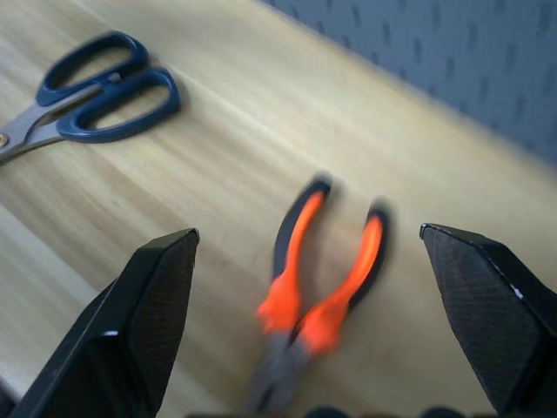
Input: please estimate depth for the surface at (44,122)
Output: 213 millimetres
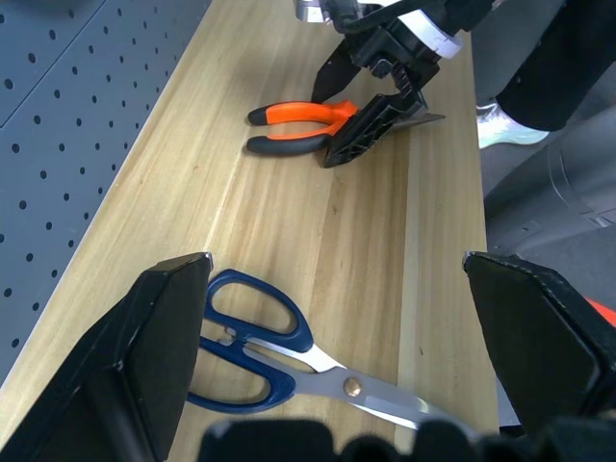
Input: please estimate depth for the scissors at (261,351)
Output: 230 millimetres
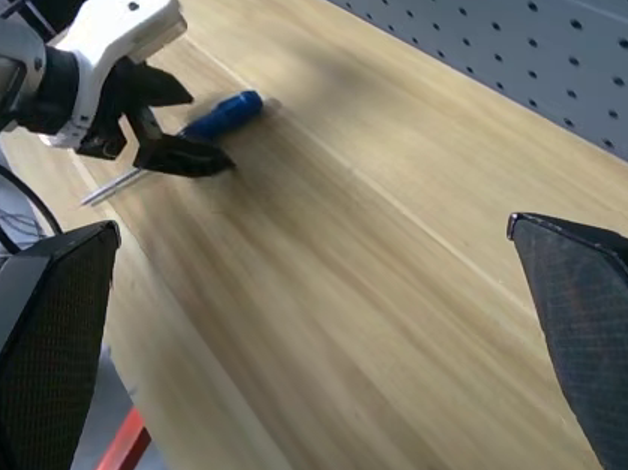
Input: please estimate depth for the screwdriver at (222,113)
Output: 414 millimetres
